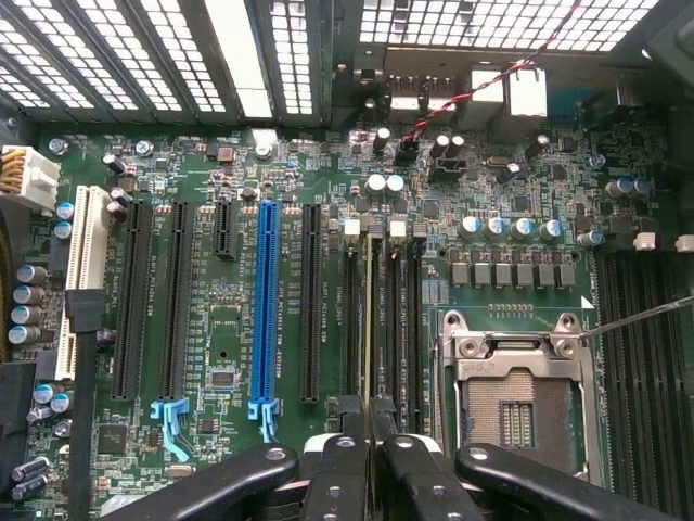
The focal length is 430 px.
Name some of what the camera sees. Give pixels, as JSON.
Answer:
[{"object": "pale strip", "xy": [368, 316]}]

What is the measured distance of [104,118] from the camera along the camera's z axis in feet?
0.68

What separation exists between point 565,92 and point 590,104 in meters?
0.02

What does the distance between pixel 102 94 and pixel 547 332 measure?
23.0 cm

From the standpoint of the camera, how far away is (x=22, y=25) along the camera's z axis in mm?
145

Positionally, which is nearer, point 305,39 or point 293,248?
point 305,39

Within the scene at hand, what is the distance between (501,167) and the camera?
216mm

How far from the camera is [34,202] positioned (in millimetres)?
189

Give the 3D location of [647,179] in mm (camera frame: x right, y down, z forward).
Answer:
(156, -45, 218)

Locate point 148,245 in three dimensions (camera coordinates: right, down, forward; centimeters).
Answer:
(-9.3, -0.9, 20.0)

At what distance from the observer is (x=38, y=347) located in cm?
19.3

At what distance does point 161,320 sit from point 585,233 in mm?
209

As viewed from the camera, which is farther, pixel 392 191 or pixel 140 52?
pixel 392 191

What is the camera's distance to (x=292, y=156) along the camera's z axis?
213 millimetres

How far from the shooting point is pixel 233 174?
0.21 m

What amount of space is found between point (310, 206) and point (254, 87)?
5.7 cm

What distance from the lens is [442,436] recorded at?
0.19m

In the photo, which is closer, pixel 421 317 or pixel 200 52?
pixel 200 52
